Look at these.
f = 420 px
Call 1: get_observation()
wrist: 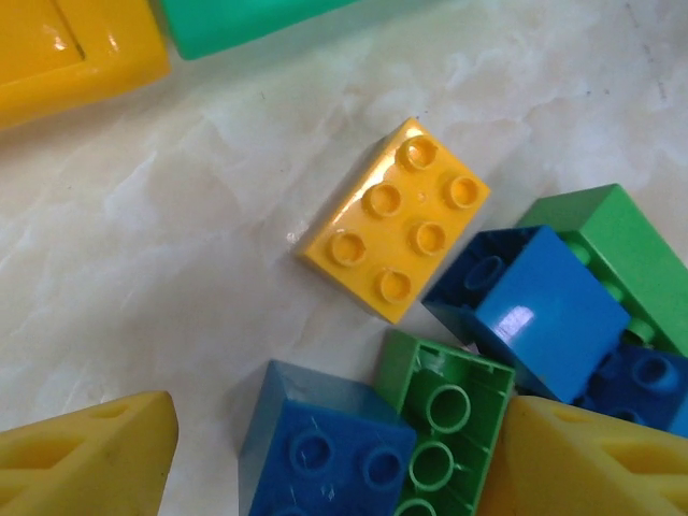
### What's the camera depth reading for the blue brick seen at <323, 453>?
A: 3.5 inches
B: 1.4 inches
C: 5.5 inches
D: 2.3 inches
A

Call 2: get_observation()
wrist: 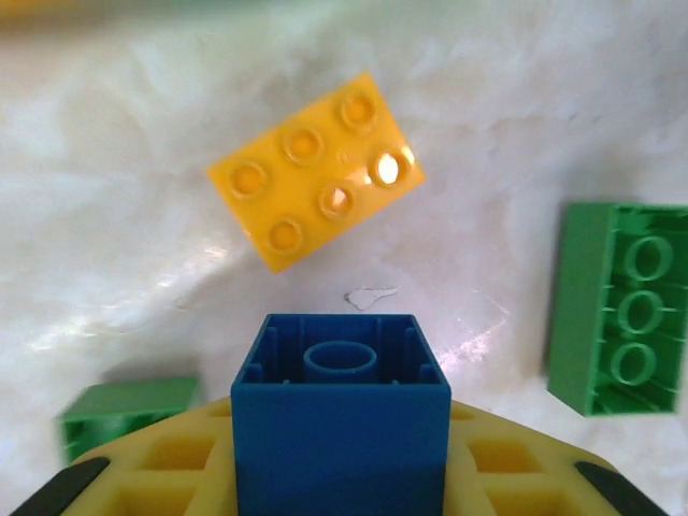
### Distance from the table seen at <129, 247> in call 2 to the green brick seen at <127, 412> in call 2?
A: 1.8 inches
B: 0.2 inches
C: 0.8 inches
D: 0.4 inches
A

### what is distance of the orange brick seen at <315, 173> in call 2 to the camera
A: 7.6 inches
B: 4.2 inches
B

